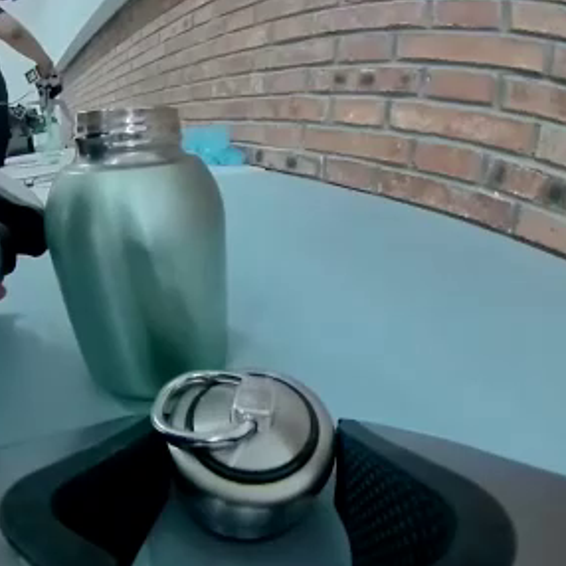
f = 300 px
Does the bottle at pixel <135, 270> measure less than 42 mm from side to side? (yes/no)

No

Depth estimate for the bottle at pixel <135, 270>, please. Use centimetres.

9.5 cm

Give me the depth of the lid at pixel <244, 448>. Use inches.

2.8 in

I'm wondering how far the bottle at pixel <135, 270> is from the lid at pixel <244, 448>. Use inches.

2.5 in

